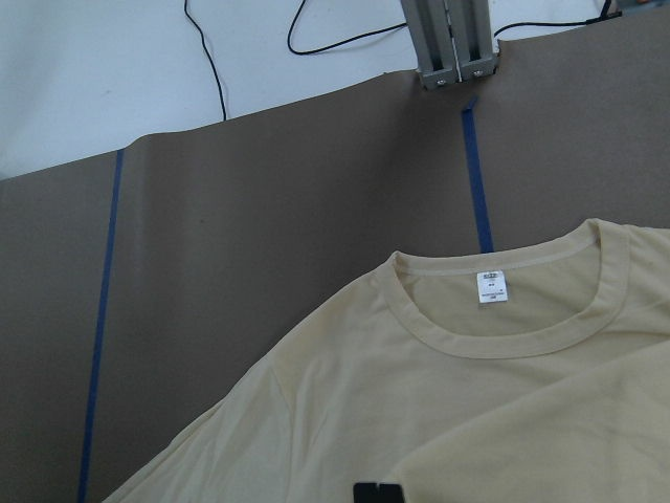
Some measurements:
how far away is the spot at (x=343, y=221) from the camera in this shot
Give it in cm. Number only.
44.7
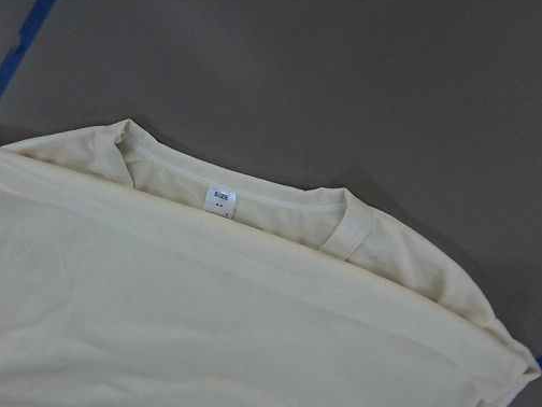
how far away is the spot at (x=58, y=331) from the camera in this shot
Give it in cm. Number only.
39.4
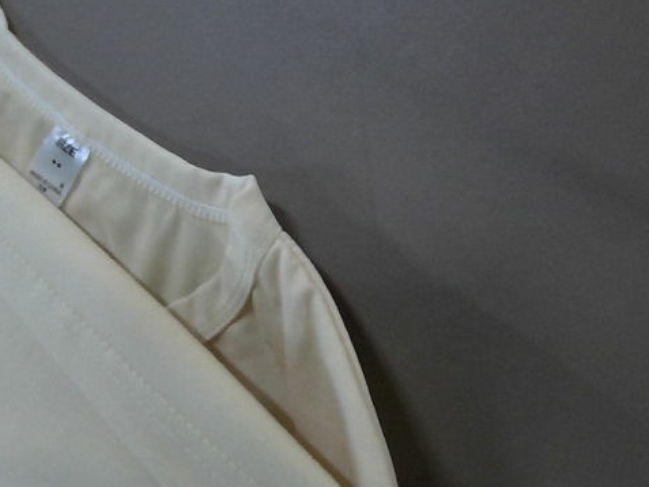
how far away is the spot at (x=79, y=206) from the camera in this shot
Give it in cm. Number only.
22.9
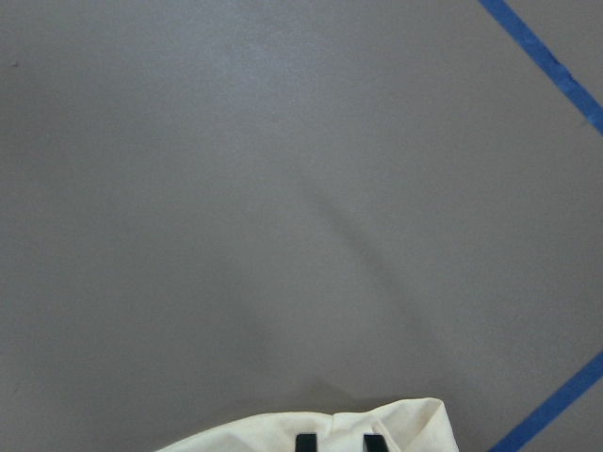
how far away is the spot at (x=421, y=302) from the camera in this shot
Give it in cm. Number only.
22.3
